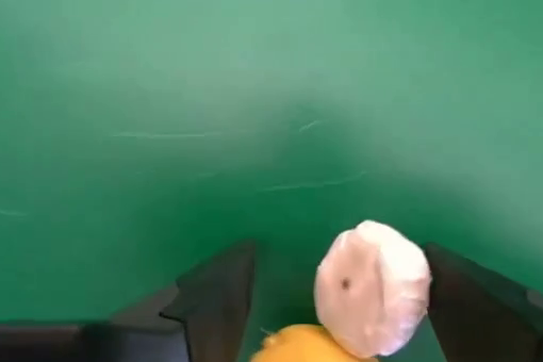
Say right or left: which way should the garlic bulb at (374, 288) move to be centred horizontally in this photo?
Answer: left
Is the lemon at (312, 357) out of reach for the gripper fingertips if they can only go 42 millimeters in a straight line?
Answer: No
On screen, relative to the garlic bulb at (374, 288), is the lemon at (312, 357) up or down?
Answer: down
